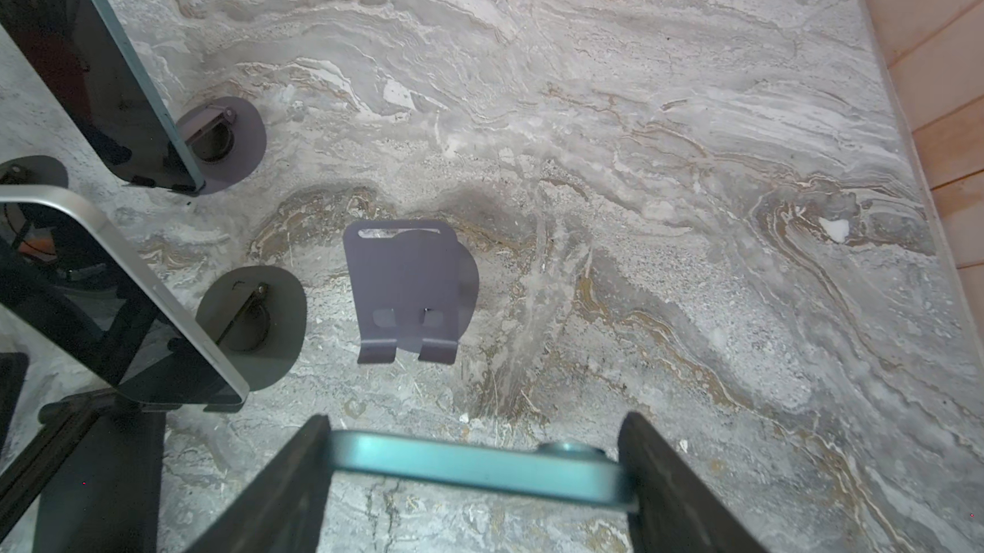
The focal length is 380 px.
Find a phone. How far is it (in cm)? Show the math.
Pixel: (425, 459)
Opposite edges: (330, 443), (629, 485)
Size in pixels = √((629 - 330)² + (485 - 443)²) = 302 px
Real size ≈ 6.3 cm
Distance = focal length × real size / size in pixels = 380 × 6.3 / 302 = 7.9 cm
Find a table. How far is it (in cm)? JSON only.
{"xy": [661, 121], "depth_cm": 32.0}
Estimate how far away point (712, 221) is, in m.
0.293
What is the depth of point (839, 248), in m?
0.284
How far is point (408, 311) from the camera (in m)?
0.219
